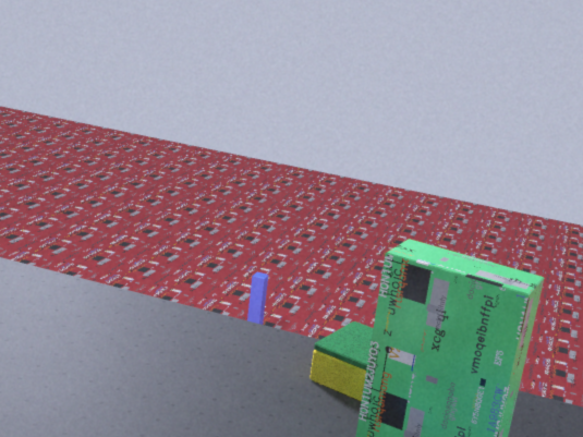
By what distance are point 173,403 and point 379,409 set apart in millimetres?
191

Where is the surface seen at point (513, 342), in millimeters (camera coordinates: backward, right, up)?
(-506, 134, -75)

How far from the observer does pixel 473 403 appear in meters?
0.528

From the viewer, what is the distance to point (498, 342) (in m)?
0.511

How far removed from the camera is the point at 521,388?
276.7 cm

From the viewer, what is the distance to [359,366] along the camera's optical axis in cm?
70.3

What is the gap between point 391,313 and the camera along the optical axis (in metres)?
0.544

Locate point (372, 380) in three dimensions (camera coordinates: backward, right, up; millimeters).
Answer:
(-562, 54, -109)

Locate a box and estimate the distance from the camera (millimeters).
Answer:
[441,380], 536 millimeters

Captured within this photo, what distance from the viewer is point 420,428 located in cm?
55.1

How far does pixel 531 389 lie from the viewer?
2767mm

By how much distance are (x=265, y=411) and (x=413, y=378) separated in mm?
176

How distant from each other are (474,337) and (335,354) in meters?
0.215

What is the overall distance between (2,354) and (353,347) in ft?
0.975

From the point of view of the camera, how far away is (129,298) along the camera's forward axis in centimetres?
85.9
